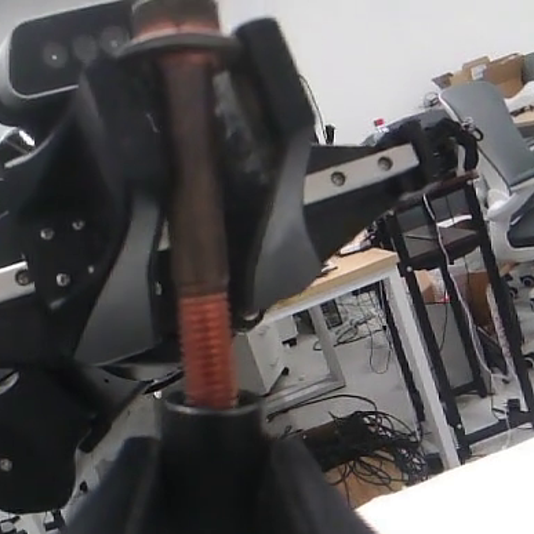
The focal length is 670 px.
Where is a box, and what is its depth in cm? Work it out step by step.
Pixel: (504, 72)
Endpoints: (440, 75), (522, 75)
Span in pixels = 522 - 440 = 82 px
Actual span: about 48.7 cm
Depth = focal length * actual span / span in pixels = 670 * 48.7 / 82 = 397.9 cm
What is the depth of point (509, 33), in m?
4.171
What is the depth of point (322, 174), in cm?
19.9
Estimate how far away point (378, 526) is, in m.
0.692
